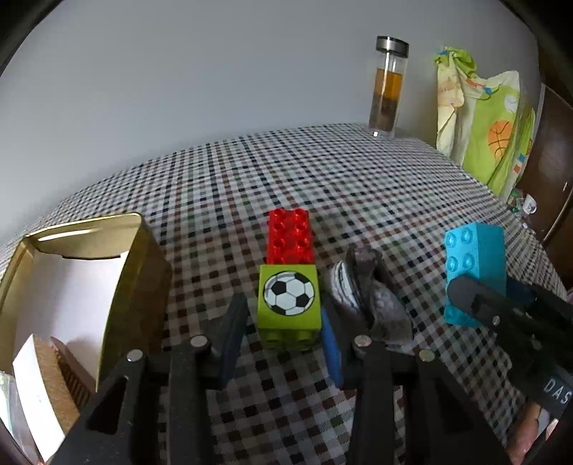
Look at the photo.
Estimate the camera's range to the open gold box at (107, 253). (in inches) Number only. 5.6
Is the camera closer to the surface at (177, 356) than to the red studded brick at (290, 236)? Yes
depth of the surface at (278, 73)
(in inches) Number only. 11.0
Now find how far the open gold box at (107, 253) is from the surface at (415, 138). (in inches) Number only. 23.5
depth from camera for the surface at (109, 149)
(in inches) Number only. 9.8
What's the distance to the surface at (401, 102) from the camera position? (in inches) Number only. 15.4
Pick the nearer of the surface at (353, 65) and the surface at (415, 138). surface at (353, 65)
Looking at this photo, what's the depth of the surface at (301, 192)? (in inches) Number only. 8.6
